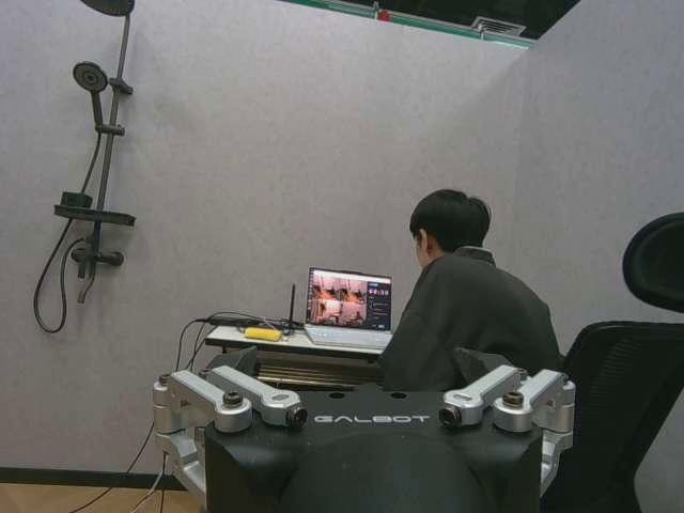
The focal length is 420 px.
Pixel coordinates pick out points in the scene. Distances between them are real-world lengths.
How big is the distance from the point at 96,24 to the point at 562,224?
6.995 feet

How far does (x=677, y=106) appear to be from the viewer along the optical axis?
121.2cm

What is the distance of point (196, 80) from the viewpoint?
1843 millimetres

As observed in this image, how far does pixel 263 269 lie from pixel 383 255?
21.51 inches

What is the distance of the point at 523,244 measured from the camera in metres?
1.90

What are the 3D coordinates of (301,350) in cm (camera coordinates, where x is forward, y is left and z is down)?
(133.5, 11.1, 29.1)

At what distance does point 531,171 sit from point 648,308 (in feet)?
2.89

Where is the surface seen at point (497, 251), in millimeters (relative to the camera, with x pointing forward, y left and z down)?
(1987, -766, -34)

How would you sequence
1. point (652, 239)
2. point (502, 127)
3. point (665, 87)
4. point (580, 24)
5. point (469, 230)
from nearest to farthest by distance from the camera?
1. point (652, 239)
2. point (469, 230)
3. point (665, 87)
4. point (580, 24)
5. point (502, 127)

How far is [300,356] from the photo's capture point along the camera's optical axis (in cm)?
139.4

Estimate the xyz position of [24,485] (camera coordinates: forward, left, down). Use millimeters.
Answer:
(1683, 1266, 921)

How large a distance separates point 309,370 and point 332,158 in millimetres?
985

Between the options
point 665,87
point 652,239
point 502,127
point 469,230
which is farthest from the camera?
point 502,127

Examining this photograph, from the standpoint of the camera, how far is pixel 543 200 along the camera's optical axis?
1.78m

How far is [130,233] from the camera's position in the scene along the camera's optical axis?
178.7 centimetres

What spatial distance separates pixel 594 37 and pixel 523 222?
769 millimetres

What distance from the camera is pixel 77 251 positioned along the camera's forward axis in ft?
5.57

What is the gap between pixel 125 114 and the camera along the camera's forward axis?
5.905ft

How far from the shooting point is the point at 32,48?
175.8 cm

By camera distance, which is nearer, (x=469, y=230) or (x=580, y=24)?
(x=469, y=230)

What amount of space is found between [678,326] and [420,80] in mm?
1623

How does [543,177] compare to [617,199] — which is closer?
[617,199]
